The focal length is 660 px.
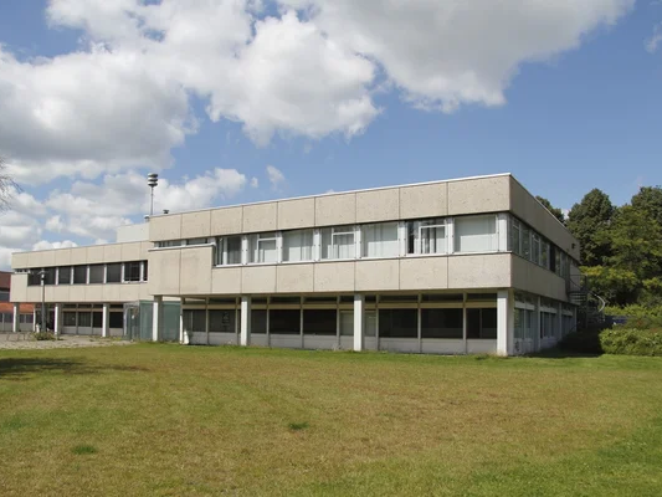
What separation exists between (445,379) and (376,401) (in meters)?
5.78

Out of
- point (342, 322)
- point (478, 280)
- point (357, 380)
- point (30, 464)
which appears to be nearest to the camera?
point (30, 464)

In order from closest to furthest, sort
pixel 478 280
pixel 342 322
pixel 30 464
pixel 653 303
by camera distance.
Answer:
pixel 30 464, pixel 478 280, pixel 342 322, pixel 653 303

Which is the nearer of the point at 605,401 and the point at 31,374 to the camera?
the point at 605,401

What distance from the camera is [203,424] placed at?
11656 millimetres

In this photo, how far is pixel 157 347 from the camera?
38457mm

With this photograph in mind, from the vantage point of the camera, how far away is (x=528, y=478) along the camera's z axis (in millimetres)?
8241

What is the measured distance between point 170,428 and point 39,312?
62727 mm

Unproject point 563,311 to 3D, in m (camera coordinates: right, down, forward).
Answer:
(16.61, 4.49, 46.87)

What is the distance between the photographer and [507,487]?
7800 millimetres

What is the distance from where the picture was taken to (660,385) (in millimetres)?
19156

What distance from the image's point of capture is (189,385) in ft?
56.3

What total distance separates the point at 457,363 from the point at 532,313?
10987mm

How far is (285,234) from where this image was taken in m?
36.5

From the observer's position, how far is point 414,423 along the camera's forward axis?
40.1ft

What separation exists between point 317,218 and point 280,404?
21.2 metres

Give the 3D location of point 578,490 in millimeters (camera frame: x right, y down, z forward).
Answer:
(2907, 2841, 7702)

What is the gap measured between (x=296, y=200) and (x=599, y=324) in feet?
86.0

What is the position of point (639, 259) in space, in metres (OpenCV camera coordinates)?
(28.45, 0.98, 60.39)

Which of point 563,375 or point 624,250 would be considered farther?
point 624,250

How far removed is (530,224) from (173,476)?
28.3 meters

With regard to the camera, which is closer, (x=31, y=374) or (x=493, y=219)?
(x=31, y=374)

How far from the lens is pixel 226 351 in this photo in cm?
3468
